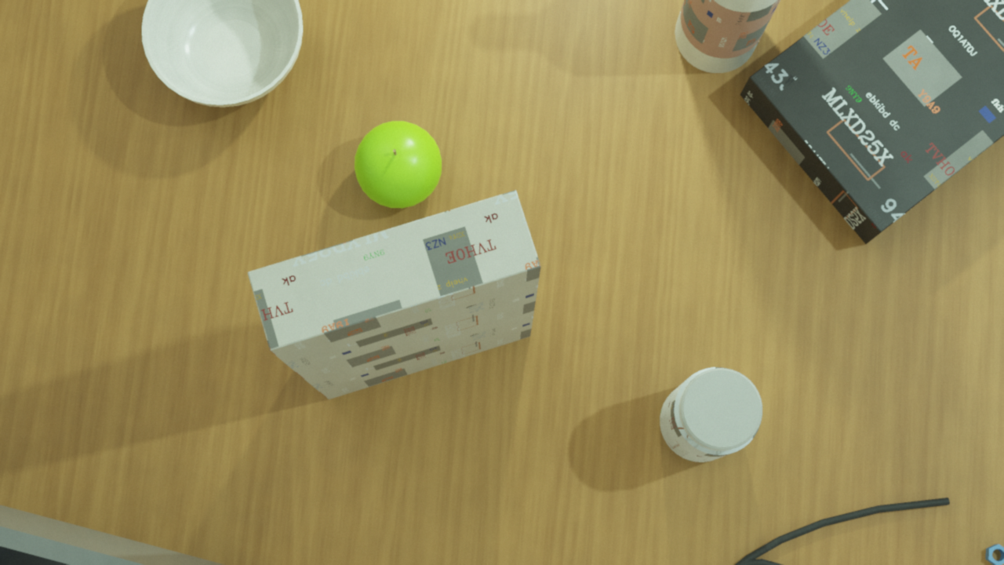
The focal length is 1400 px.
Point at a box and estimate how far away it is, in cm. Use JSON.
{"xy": [402, 297], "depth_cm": 91.4}
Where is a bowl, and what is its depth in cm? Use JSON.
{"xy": [222, 47], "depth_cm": 127.7}
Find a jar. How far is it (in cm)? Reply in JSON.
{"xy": [711, 414], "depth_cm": 109.4}
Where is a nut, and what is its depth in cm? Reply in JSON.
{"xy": [990, 554], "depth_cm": 119.2}
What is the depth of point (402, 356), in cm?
111.3
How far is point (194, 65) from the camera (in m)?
1.272
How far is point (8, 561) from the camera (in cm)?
119.4
